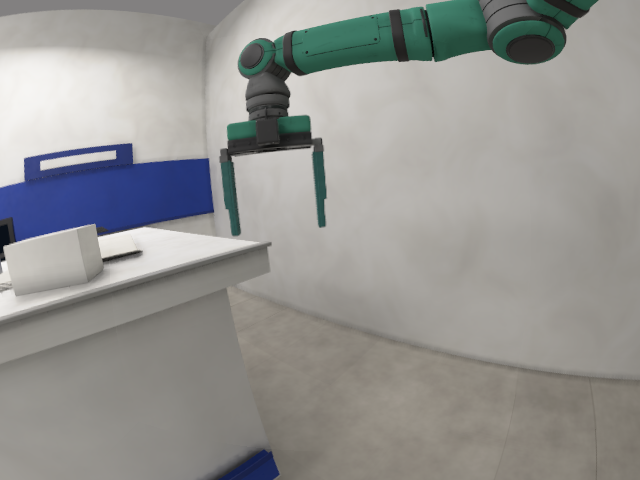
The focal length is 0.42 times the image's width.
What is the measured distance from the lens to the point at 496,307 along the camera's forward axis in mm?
1135

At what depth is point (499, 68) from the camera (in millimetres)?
874

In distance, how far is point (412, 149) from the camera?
4.203 ft

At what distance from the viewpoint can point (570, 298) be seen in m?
0.86

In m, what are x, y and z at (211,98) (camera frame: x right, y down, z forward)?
(-1.160, -1.513, 2.439)

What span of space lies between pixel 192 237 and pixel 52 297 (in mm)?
452

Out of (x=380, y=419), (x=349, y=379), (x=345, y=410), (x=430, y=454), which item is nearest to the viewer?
(x=430, y=454)

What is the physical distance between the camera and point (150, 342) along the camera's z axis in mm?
405

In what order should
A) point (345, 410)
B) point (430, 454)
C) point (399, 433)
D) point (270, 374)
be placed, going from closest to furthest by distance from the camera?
point (430, 454) → point (399, 433) → point (345, 410) → point (270, 374)

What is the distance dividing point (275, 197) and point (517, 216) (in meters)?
1.65

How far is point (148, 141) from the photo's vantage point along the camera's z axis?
213.2cm

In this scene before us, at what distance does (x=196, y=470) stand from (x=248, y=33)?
113.24 inches

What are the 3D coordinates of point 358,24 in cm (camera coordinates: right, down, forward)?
(5.2, -28.9, 27.7)

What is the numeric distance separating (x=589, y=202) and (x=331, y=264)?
61.78 inches

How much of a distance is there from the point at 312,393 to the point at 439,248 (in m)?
0.98

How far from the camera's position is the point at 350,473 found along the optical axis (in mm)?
714

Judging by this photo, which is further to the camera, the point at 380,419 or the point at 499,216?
the point at 499,216

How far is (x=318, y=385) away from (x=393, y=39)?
1411mm

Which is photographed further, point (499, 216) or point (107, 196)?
point (107, 196)

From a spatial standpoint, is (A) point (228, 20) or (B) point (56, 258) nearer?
(B) point (56, 258)

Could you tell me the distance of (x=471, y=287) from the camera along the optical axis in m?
1.22

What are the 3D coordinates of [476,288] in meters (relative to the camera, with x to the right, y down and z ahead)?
(0.798, 0.247, 1.197)

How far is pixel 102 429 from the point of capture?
0.30m
